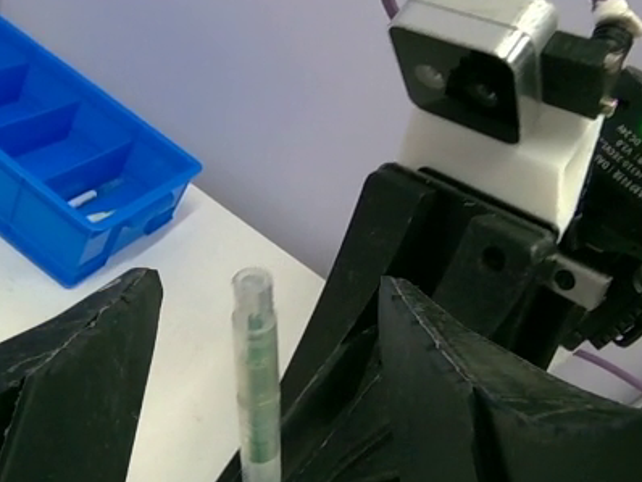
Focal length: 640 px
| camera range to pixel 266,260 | 0.79 m. |
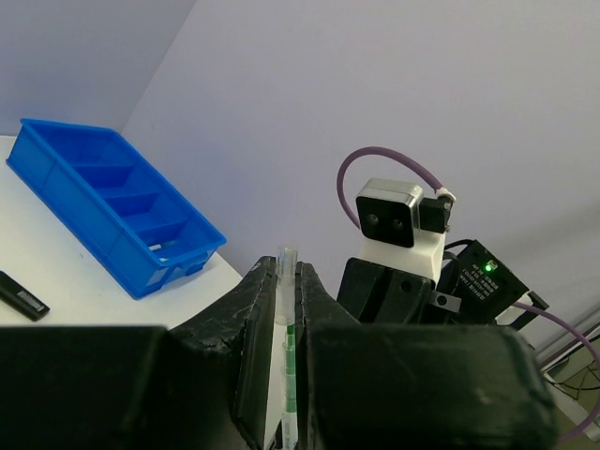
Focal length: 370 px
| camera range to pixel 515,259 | 0.70 m. |
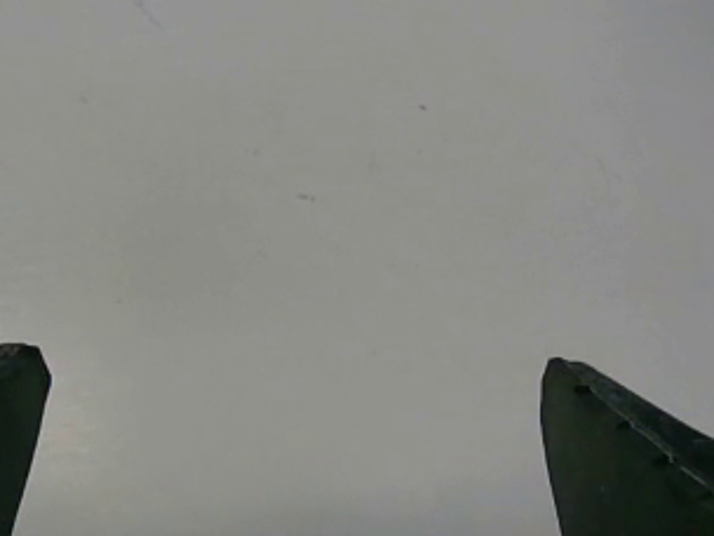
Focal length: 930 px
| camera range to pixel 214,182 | 0.40 m. |
